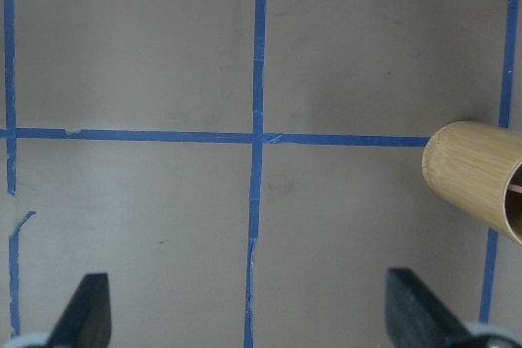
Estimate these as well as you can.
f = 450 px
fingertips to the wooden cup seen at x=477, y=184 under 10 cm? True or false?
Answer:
false
